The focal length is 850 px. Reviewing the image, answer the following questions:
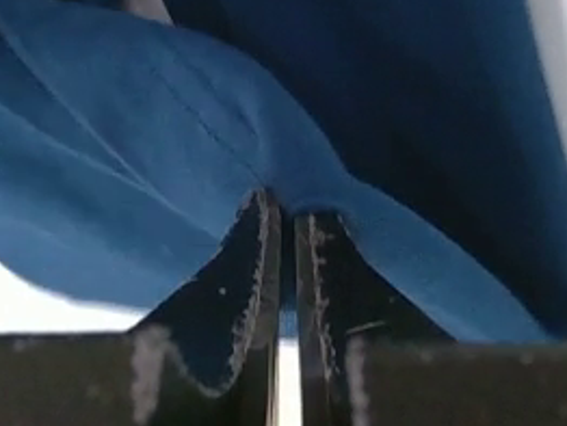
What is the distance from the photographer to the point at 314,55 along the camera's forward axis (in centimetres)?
21.1

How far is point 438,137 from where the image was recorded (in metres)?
0.212

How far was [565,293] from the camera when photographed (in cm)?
22.6

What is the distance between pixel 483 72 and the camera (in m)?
0.196

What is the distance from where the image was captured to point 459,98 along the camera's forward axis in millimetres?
203

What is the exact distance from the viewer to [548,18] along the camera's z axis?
0.185 m
